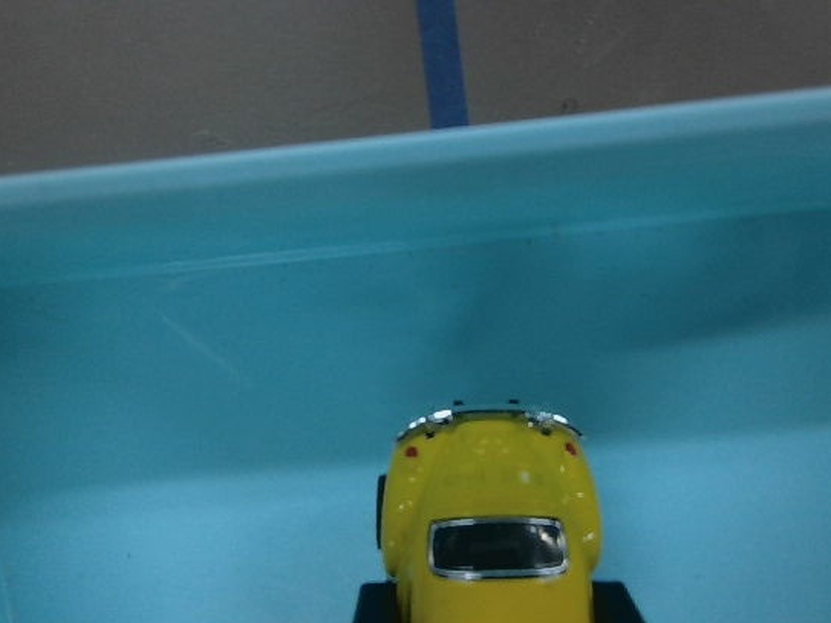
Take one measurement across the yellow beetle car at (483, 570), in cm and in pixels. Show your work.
True size: about 4.1 cm
Endpoints: (386, 570), (593, 570)
Size in the image = 593 - 386 = 207 px
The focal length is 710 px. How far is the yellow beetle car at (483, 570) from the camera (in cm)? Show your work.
Distance = focal length * true size / size in the image = 710 * 4.1 / 207 = 14.1 cm
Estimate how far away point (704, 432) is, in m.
0.194
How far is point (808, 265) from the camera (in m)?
0.186
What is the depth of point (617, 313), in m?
0.189
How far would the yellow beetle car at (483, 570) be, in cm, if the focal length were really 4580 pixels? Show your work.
Distance = focal length * true size / size in the image = 4580 * 4.1 / 207 = 90.7 cm
